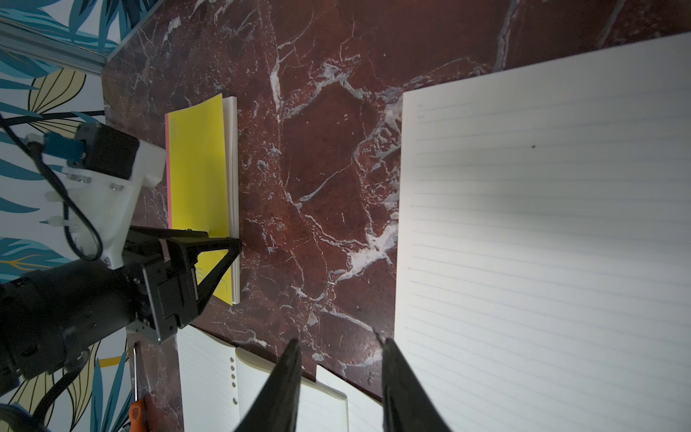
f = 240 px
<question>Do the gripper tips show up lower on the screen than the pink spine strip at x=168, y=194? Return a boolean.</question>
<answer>true</answer>
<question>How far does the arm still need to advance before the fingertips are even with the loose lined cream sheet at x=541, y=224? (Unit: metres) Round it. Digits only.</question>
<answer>0.05</answer>
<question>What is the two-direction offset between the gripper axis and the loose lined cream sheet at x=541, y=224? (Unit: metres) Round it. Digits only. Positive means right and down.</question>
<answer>0.11, -0.03</answer>
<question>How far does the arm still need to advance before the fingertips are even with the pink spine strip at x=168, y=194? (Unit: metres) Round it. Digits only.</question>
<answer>0.26</answer>
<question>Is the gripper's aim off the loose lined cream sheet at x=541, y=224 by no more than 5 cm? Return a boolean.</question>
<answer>false</answer>
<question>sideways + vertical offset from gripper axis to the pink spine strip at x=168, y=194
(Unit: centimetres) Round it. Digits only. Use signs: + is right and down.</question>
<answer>-25, 5</answer>
